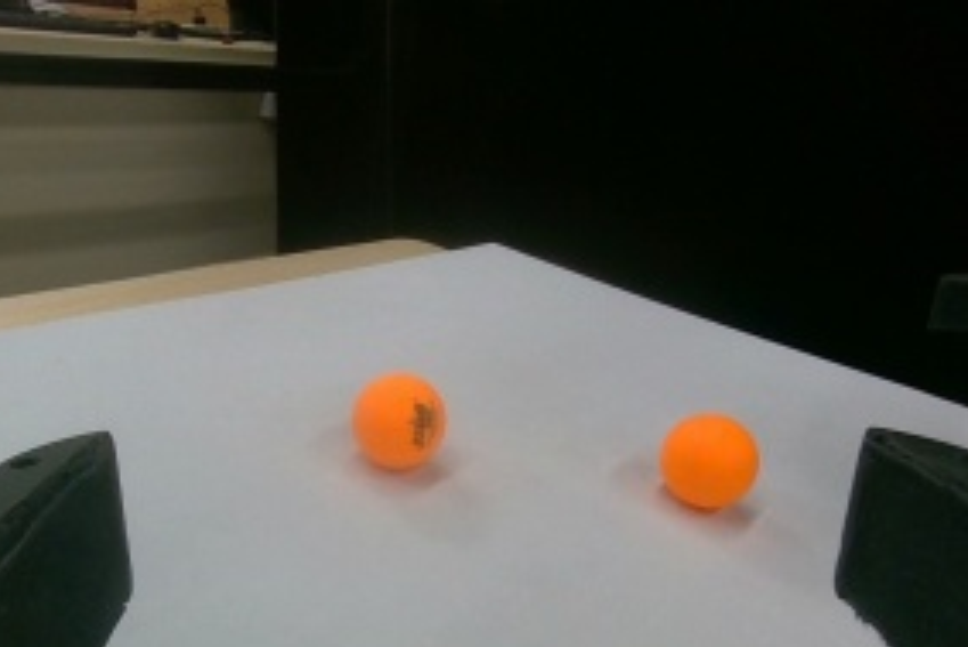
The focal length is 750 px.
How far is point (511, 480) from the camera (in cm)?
32.6
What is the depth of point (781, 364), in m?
0.485
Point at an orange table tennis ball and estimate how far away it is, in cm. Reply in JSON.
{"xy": [398, 415], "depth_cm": 30.1}
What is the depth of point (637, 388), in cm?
42.6
